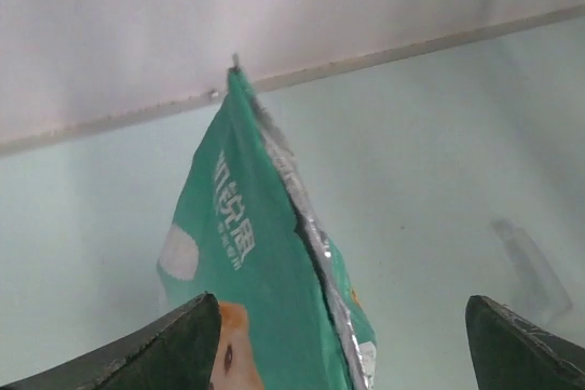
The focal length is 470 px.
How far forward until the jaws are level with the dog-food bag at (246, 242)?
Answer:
78 millimeters
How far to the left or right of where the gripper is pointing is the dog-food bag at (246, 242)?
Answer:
left: 50 millimeters
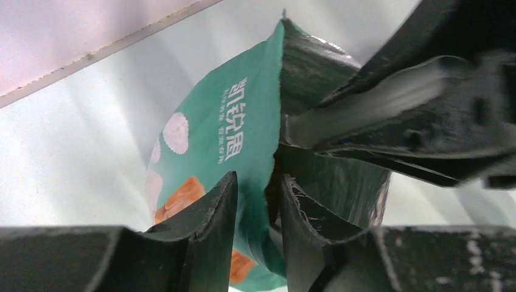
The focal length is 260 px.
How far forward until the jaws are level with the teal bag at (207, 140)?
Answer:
54 millimeters
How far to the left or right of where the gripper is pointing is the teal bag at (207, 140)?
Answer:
left: 38 millimeters
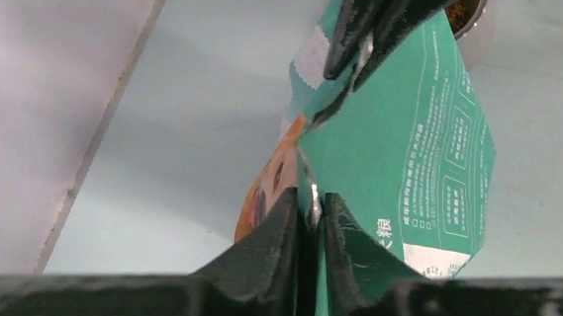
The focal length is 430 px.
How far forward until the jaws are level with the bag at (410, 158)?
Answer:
43 millimeters
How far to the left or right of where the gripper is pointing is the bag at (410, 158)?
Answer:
right: 46 millimeters
